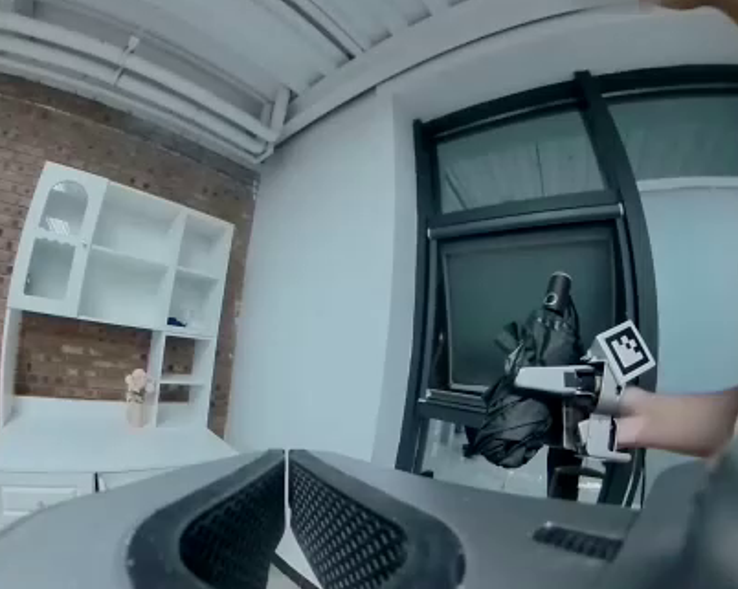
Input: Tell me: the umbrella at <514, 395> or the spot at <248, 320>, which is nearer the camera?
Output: umbrella at <514, 395>
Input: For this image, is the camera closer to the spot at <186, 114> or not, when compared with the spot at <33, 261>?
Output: no
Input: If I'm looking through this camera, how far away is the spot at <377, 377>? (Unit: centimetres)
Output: 107.9
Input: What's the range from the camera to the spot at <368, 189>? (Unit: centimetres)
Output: 131.3
